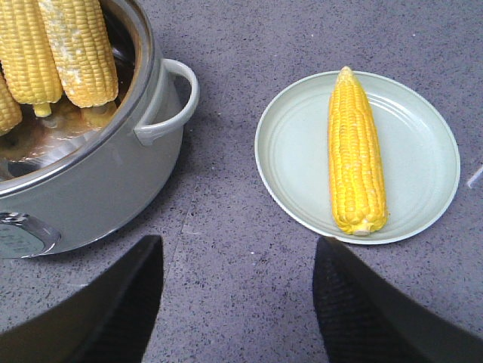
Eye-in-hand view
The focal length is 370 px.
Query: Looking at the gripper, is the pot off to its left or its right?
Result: left
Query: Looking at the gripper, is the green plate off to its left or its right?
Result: right
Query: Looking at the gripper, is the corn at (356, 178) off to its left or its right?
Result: right
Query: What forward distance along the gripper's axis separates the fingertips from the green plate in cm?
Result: roughly 25.9 centimetres
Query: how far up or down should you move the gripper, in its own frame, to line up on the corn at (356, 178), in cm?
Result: 5.4 centimetres down
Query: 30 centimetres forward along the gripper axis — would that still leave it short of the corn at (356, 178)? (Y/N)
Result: N
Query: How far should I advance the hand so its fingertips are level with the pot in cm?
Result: roughly 14.4 centimetres
